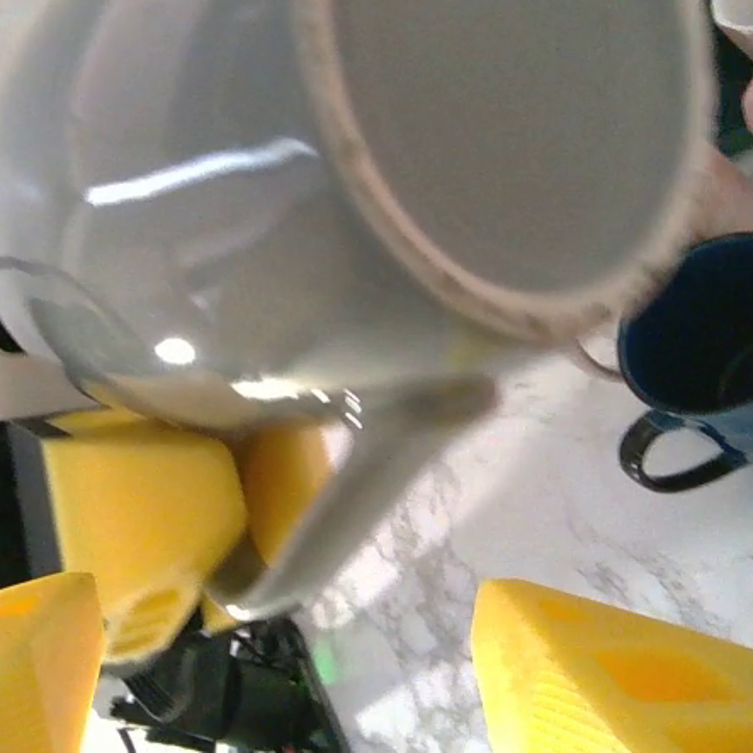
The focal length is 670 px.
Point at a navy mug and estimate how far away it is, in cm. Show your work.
Pixel: (723, 354)
Edges: (722, 238), (722, 476)
Size in pixels = 476 - 238 = 238 px
Physical size ≈ 11.4 cm
Depth = focal length · physical size / size in pixels = 670 · 11.4 / 238 = 32.1 cm
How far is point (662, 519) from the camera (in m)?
0.358
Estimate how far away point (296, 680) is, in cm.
53.6
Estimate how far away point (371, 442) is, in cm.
7.6
